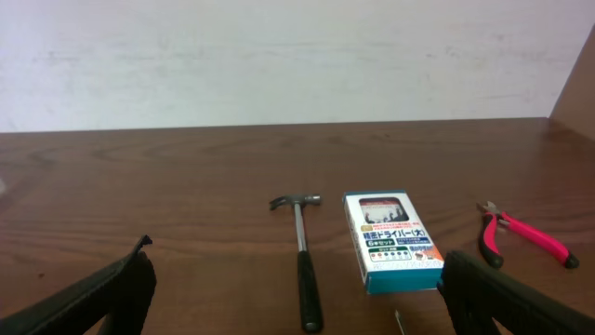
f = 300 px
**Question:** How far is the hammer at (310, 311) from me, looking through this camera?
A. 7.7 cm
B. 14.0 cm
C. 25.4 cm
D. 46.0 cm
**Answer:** C

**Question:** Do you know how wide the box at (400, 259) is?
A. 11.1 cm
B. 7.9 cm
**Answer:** B

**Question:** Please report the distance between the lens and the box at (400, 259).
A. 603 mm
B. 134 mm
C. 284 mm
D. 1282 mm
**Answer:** C

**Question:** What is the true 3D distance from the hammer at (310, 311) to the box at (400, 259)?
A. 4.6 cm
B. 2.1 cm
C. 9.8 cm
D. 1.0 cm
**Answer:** C

